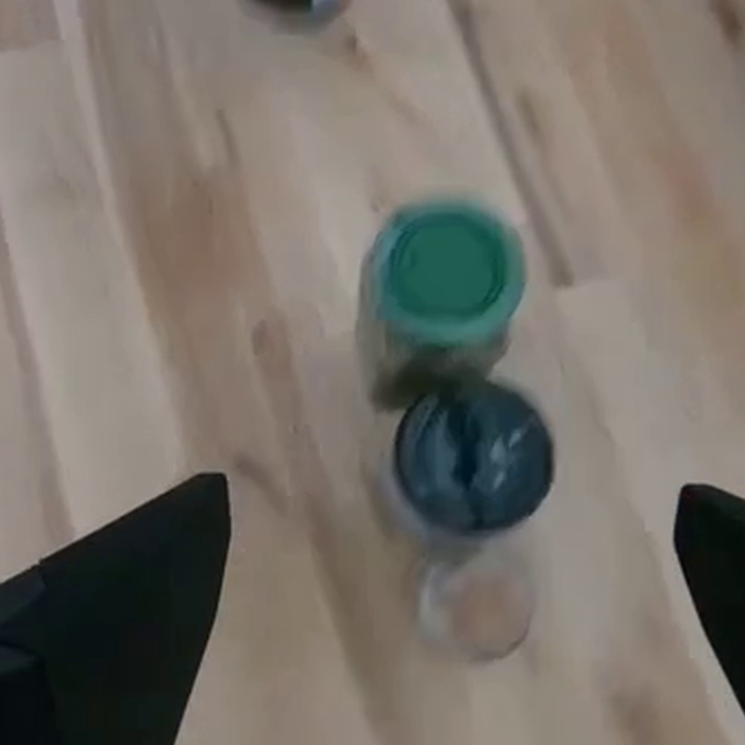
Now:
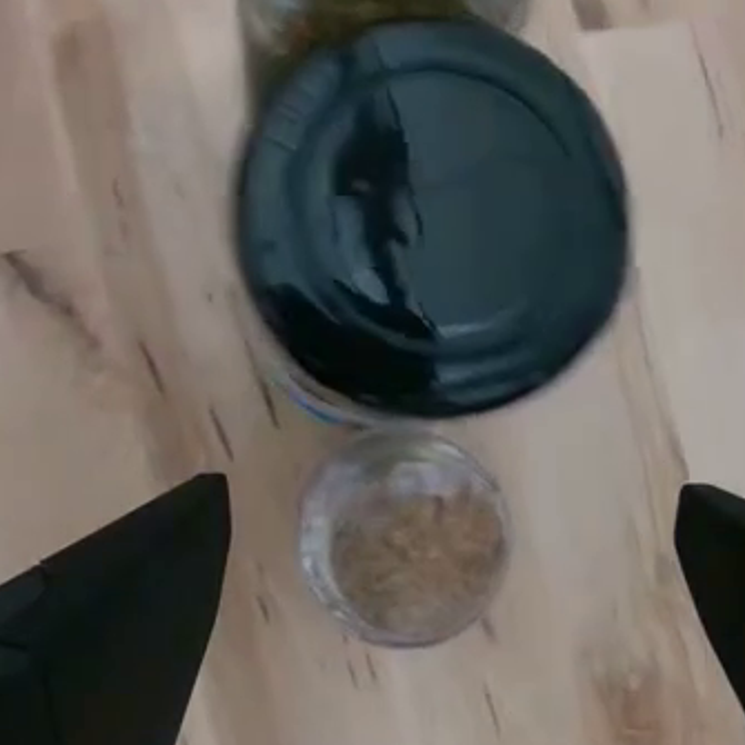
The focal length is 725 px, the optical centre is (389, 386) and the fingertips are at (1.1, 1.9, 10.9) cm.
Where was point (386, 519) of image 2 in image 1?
[463, 587]
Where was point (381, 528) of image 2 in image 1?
[461, 591]
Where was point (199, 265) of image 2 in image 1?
[340, 452]
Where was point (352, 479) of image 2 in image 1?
[445, 567]
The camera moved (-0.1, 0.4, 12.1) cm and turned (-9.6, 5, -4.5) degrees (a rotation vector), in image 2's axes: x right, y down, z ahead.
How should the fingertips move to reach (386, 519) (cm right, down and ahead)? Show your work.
Match in image 1: (463, 587)
Lens distortion: small
With the camera's turn undone = (463, 587) rotated by (9.6, -5, 4.5) degrees = (387, 463)
Parallax in y = 463 − 519 = -56 px
Pixels from centre = 463 − 386 = 77 px
Depth = (focal length × move down − pixels from centre × move ahead) ÷ parallax = (725 × 0.4 − 77 × 12.1) ÷ (-56) = (290 − 931.7) ÷ (-56) = -641.7 ÷ (-56) = 11.5 cm
Right of the camera = (x − centre x) × depth ÷ focal length = (386 − 389) × 11.5 ÷ 725 = 0.0 cm
Down from the camera = (y − centre y) × depth ÷ focal length = (519 − 386) × 11.5 ÷ 725 = 2.1 cm
From the fingertips = (right, down, depth) − fingertips = (0.0, 2.1, 11.5) − (1.1, 1.9, 10.9) = (-1.1, 0.2, 0.6) cm
Between the fingers? yes
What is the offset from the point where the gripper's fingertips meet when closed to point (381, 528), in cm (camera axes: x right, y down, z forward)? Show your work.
Match in image 1: (461, 591)
Lens distortion: small
With the camera's turn undone = (461, 591) rotated by (9.6, -5, 4.5) degrees = (385, 466)
Parallax in y = 466 − 528 = -62 px
Pixels from centre = 466 − 386 = 80 px
Depth = (focal length × move down − pixels from centre × move ahead) ÷ parallax = (725 × 0.4 − 80 × 12.1) ÷ (-62) = (290 − 968) ÷ (-62) = -678 ÷ (-62) = 10.9 cm
Right of the camera = (x − centre x) × depth ÷ focal length = (381 − 389) × 10.9 ÷ 725 = -0.1 cm
Down from the camera = (y − centre y) × depth ÷ focal length = (528 − 386) × 10.9 ÷ 725 = 2.1 cm
From the fingertips = (right, down, depth) − fingertips = (-0.1, 2.1, 10.9) − (1.1, 1.9, 10.9) = (-1.2, 0.2, 0.0) cm
Between the fingers? yes
